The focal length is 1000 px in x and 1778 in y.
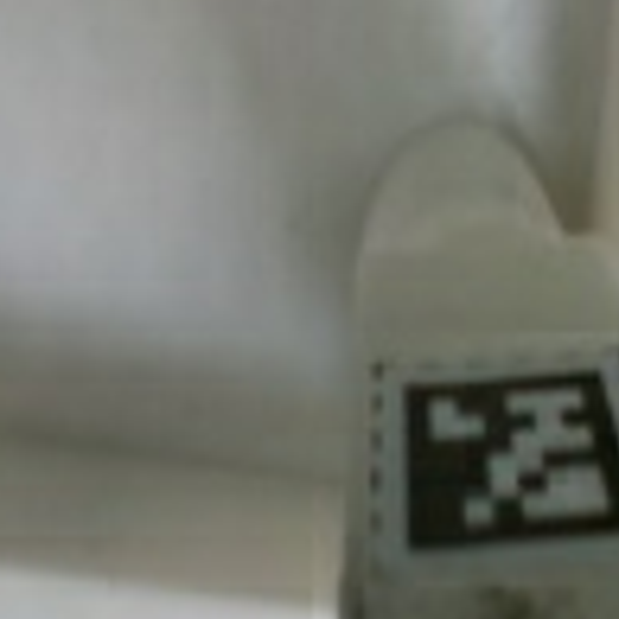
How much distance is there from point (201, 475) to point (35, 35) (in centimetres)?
4.3

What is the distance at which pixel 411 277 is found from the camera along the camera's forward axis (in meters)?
0.109

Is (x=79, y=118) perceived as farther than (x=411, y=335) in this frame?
Yes

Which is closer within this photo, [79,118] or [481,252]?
[481,252]

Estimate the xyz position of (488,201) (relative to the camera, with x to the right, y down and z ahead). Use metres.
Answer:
(0.023, -0.008, 0.128)

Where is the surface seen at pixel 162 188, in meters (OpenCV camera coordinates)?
(-0.022, -0.010, 0.157)

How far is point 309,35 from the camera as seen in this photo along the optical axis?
153 millimetres

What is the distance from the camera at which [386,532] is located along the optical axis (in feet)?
0.260

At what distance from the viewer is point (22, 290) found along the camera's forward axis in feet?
0.525

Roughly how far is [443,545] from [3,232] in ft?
0.326

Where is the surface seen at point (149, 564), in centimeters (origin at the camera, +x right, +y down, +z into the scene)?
(-2.2, 2.0, 14.4)

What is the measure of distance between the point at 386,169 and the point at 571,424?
72 mm

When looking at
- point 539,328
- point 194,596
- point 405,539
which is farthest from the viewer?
point 194,596

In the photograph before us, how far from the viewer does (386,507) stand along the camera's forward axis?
0.082m

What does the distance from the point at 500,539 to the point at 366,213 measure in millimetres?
82

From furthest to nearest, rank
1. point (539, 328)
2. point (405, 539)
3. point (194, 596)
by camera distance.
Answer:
point (194, 596) > point (539, 328) > point (405, 539)

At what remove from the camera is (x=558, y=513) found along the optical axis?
7.8 cm

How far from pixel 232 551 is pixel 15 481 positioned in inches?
1.27

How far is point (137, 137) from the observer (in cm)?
15.6

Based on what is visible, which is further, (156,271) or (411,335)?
(156,271)

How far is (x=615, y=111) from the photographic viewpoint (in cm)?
14.4

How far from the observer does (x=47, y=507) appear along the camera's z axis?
0.151m

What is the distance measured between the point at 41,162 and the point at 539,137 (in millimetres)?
74
